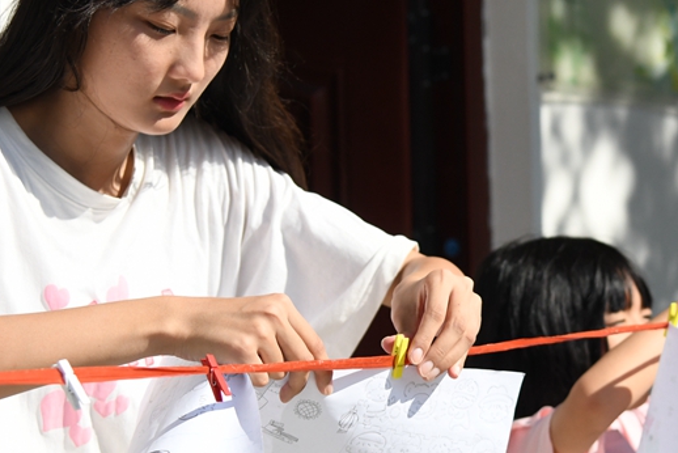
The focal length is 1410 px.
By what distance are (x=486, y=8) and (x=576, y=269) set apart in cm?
116

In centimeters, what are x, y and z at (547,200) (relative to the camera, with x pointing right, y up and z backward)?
(48, 6, -319)

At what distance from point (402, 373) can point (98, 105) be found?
46 centimetres

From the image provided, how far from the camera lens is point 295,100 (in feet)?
11.6

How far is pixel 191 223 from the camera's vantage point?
179 centimetres

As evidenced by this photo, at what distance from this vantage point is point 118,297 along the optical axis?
1.67 metres

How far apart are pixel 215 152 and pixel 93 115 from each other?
236 mm

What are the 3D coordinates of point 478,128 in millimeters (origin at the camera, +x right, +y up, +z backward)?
(327, 228, -3297)

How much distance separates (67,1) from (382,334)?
199 centimetres

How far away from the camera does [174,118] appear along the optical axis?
1602mm

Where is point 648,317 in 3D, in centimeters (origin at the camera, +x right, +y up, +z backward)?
(53, -16, -240)

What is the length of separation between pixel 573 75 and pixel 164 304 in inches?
82.2

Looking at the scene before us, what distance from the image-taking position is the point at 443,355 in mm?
1573

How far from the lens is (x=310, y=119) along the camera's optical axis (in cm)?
356

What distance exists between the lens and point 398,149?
3.36m

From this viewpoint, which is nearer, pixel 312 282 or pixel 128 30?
pixel 128 30

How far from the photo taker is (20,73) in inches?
64.0

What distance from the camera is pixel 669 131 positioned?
3.54m

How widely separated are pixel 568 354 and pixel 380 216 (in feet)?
3.70
